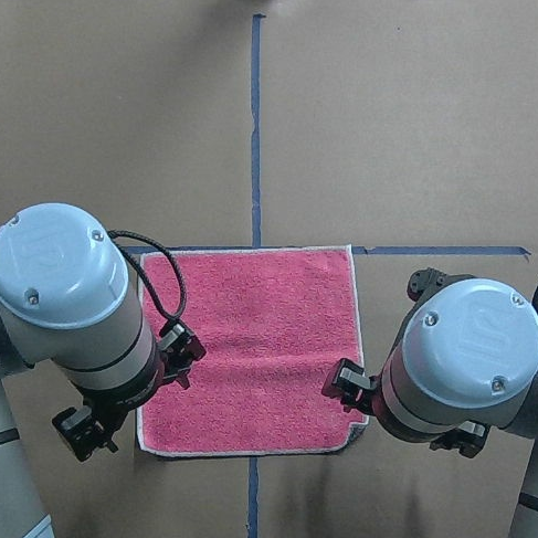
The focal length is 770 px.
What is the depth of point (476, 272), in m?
0.892
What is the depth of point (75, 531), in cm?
78.6
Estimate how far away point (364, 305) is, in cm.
87.2
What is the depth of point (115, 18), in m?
1.020
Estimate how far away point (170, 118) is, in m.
0.965
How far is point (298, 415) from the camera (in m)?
0.824
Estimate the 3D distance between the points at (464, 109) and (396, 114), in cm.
8.7
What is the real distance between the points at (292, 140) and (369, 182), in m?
0.109
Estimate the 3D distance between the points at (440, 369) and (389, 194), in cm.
51.3
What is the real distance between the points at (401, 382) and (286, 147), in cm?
49.3
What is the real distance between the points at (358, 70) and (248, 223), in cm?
26.1
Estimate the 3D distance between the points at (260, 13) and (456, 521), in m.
0.691
